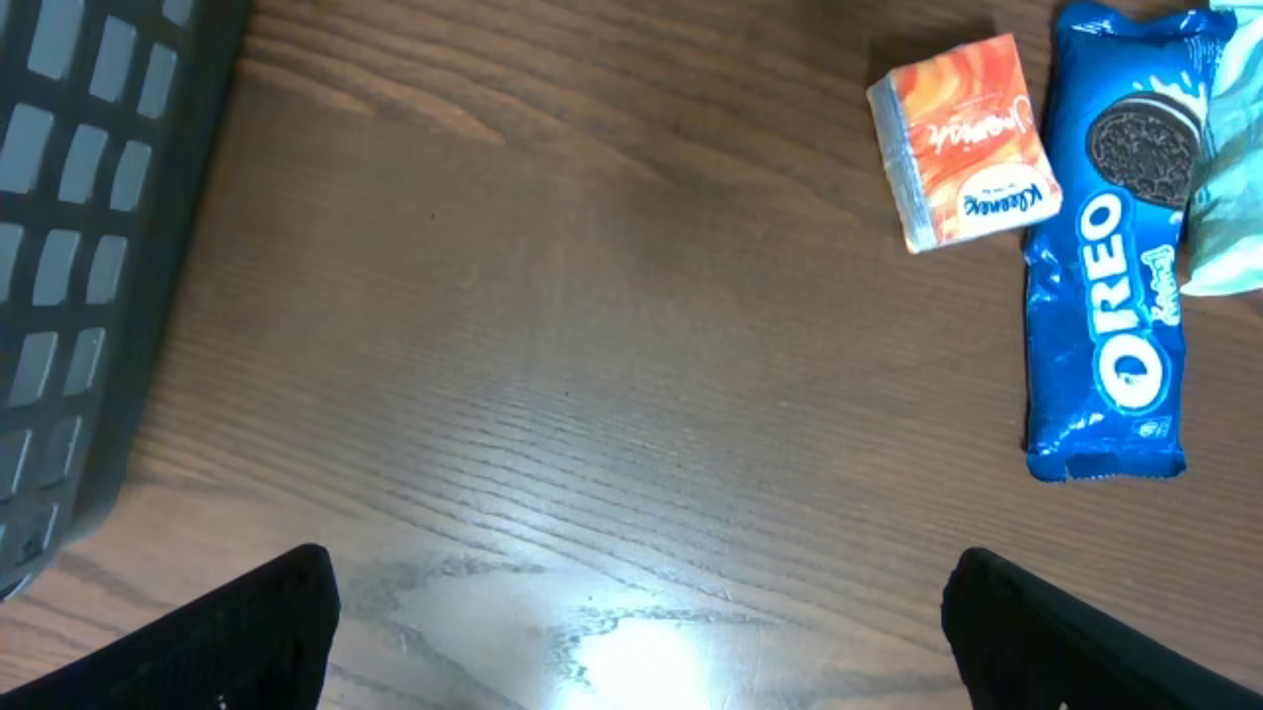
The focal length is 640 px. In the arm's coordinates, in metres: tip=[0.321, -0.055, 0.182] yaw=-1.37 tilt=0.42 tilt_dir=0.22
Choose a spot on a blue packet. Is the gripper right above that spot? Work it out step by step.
Blue packet: pixel (1133, 68)
Where the gripper would land: (638, 415)
Offset right in the picture: about 0.190 m
Offset up in the picture: about 0.142 m
Picture right, in the arm's axes = (cos(yaw), sin(yaw)) = (cos(-1.37), sin(-1.37)) = (0.199, -0.980)
Picture up, in the arm's axes = (-sin(yaw), cos(yaw)) = (0.980, 0.199)
Move = offset right * picture right + offset up * picture up = 0.190 * (0.199, -0.980) + 0.142 * (0.980, 0.199) = (0.177, -0.158) m
Target = tip + move = (0.321, -0.055) + (0.177, -0.158) = (0.498, -0.213) m
Distance to move = sqrt(0.177^2 + (-0.158)^2) = 0.237 m
Lined up (within 0.02 m)? 0.237 >= 0.02, so no
